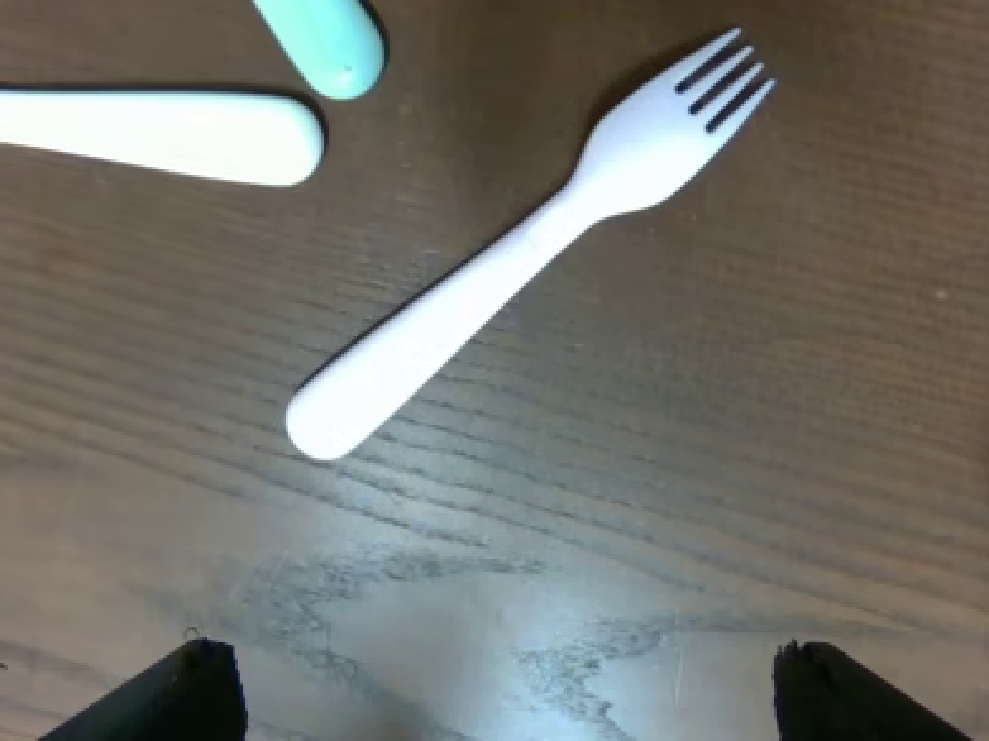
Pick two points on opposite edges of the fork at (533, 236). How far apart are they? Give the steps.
Actual size ≈ 16.0 cm
Edge pixels: (289, 433), (755, 60)
Size in pixels = sqrt((755 - 289)^2 + (433 - 60)^2) = 597 px
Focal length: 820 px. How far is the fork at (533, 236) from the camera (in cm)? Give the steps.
Depth = focal length * actual size / size in pixels = 820 * 16.0 / 597 = 22.0 cm
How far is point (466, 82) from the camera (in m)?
0.212
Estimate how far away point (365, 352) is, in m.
0.227
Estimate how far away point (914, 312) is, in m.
0.222
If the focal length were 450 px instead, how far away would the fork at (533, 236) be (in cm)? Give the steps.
Depth = focal length * actual size / size in pixels = 450 * 16.0 / 597 = 12.1 cm
